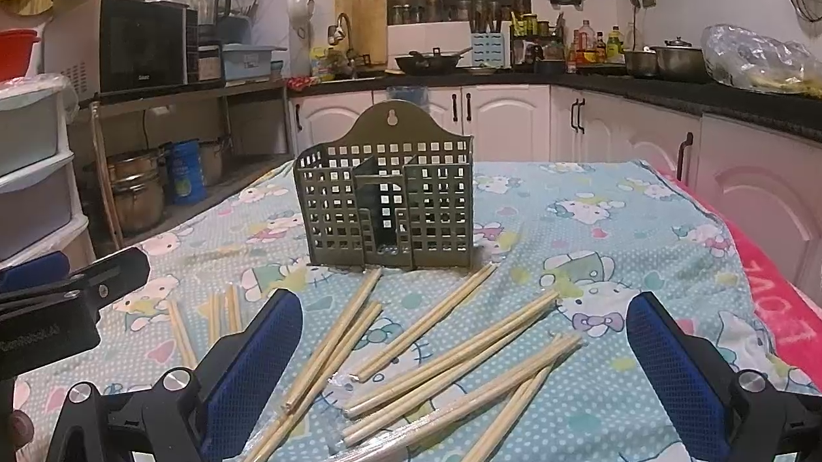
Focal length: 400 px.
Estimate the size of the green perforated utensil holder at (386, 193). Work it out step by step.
Real span: about 17.6 cm
Opposite edges: (383, 102), (383, 265)
Apparent span = 265 - 102 = 163 px
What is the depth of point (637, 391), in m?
0.214
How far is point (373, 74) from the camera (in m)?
2.195
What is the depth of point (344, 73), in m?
2.154
